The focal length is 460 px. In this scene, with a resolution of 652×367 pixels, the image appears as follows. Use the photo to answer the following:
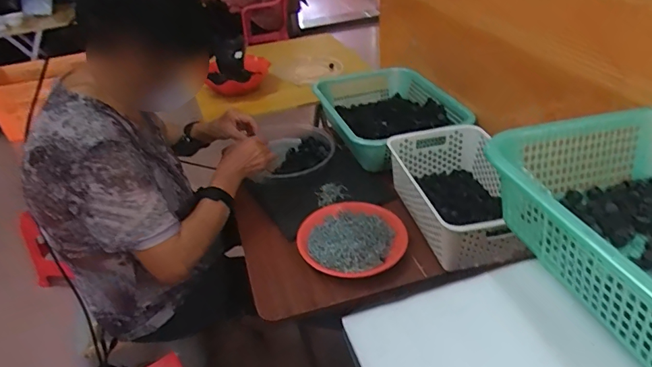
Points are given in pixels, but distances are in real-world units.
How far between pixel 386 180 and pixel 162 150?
0.459 metres

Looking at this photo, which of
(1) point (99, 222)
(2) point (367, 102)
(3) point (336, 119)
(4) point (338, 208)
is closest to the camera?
(1) point (99, 222)

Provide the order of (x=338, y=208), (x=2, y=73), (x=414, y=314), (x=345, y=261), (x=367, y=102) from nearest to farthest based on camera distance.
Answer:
1. (x=414, y=314)
2. (x=345, y=261)
3. (x=338, y=208)
4. (x=367, y=102)
5. (x=2, y=73)

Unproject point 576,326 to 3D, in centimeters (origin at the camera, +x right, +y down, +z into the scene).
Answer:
(22.7, 12.9, 41.1)

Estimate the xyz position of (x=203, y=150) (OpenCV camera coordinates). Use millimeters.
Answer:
(-288, -78, 1072)

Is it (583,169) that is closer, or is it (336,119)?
(583,169)

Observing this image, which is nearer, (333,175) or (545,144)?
(545,144)

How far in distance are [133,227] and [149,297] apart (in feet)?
0.690

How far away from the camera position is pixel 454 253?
74.1cm

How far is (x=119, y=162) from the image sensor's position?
70.4 cm

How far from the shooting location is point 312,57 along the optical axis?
1.671 m

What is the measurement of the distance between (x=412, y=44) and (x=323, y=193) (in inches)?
47.84

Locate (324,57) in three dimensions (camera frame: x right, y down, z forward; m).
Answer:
(-0.005, -0.454, 1.634)

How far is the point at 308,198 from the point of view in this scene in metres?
0.927

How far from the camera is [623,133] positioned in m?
0.569

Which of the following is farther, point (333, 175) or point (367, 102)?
point (367, 102)

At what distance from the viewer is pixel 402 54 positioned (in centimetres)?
197.2

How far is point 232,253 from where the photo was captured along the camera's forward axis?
938 mm

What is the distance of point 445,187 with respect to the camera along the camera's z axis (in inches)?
37.64

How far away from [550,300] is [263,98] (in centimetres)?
111.2

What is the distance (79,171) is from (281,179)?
0.393 metres

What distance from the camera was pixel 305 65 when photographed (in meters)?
1.635

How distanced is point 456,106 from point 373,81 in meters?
0.291
